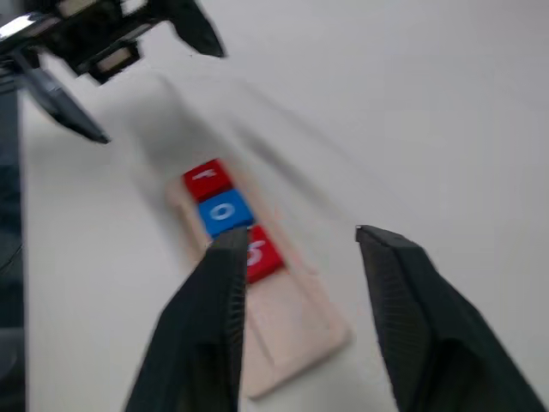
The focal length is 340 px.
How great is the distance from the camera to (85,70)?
20.3 centimetres

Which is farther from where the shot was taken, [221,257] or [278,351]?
[278,351]

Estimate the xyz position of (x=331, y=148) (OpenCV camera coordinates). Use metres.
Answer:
(0.047, -0.043, 0.256)

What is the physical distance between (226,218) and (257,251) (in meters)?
0.031

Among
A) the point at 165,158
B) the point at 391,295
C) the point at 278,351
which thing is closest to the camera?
the point at 391,295

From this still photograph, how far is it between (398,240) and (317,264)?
0.120m

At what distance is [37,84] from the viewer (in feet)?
0.554

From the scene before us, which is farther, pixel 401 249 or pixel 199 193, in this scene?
pixel 199 193

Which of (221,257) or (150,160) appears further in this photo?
(150,160)

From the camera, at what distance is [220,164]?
0.787 feet

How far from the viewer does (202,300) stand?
6.6 centimetres

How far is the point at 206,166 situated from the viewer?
0.242 metres

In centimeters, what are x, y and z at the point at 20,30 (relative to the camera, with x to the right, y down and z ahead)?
(-12.7, -9.0, 17.1)

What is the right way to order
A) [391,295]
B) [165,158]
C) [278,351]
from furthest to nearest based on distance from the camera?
[165,158]
[278,351]
[391,295]

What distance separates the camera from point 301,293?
7.40 inches

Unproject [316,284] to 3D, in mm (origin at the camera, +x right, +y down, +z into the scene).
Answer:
(27, 44, 191)

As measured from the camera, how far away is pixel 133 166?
284 mm

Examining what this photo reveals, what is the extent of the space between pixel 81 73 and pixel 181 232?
0.116 meters

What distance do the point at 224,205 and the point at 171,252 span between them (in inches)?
1.87

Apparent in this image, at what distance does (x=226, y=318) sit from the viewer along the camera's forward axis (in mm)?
62

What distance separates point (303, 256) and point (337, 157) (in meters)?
0.085

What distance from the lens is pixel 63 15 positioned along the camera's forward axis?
0.179m

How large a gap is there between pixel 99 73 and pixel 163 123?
101 mm
